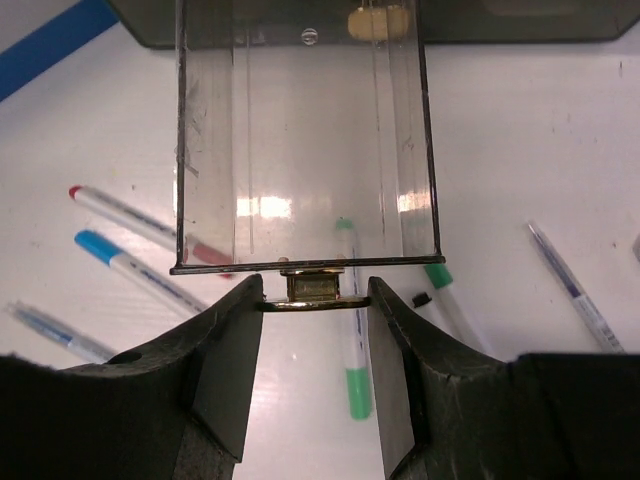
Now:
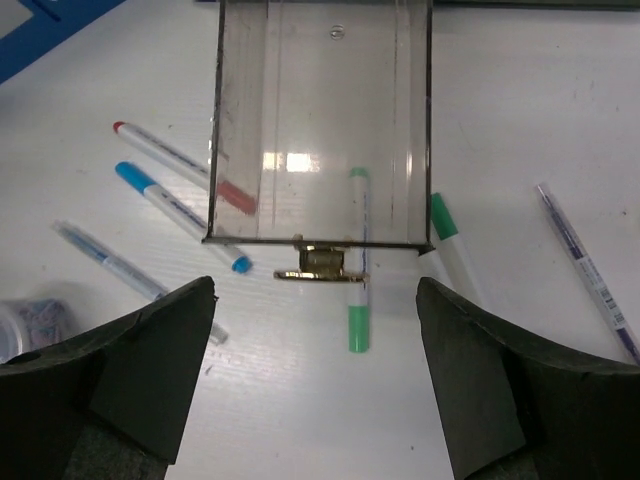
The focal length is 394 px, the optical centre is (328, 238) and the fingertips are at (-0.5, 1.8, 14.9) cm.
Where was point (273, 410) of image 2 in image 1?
out of view
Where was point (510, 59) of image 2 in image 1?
[484, 96]
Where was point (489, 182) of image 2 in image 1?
[479, 224]
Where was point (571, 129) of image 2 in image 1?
[553, 163]
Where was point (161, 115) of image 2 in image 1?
[123, 175]
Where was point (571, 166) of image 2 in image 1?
[558, 201]
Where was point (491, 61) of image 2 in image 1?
[466, 99]
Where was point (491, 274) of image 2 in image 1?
[491, 321]
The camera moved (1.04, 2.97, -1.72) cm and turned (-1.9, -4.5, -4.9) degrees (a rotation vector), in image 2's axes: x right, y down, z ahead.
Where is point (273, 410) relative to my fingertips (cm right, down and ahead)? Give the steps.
Same point in image 1: out of view, so can't triangulate
Depth by eye ~ 26.4 cm
Right of the camera ~ -3.7 cm
Down from the camera ~ 11.7 cm
Offset = (right, down, depth) - fingertips = (-3.7, 11.7, 26.4) - (-0.5, 1.8, 14.9) = (-3.2, 9.9, 11.5) cm
Would the fingertips close on that exact spot? no
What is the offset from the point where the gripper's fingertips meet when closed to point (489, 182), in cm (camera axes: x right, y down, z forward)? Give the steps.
Same point in image 1: (479, 224)
Lens distortion: small
Corrected for the turn = (479, 224) rotated by (1.9, 4.5, 4.9) degrees = (517, 225)
Shift in y = 225 - 182 = 43 px
Pixels from centre = 225 - 238 = -13 px
Depth = (focal length * move down - pixels from centre * move ahead) / shift = (394 * 2.97 - (-13) * (-1.72)) / 43 = (1170.18 - 22.36) / 43 = 1147.82 / 43 = 26.7 cm
Right of the camera = (x - centre x) * depth / focal length = (489 - 328) * 26.7 / 394 = 10.9 cm
Down from the camera = (y - centre y) * depth / focal length = (182 - 238) * 26.7 / 394 = -3.8 cm
Offset = (right, down, depth) - fingertips = (10.9, -3.8, 26.7) - (-0.5, 1.8, 14.9) = (11.4, -5.6, 11.8) cm
Would the fingertips close on that exact spot? no
